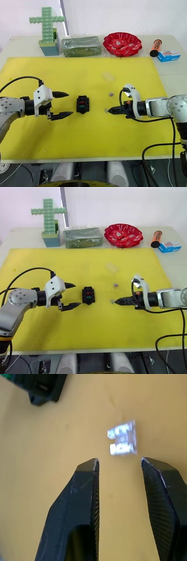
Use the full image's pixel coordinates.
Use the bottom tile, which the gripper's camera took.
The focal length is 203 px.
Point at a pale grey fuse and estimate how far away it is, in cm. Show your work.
Location: (123, 439)
Endpoints: (121, 424), (123, 454)
Apparent span = √((123 − 121)² + (454 − 424)²) = 30 px
Physical span ≈ 1.8 cm
Depth = focal length × physical span / apparent span = 203 × 1.8 / 30 = 12.2 cm
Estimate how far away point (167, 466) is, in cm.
8.7
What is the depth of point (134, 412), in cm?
11.4
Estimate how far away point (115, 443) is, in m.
0.12
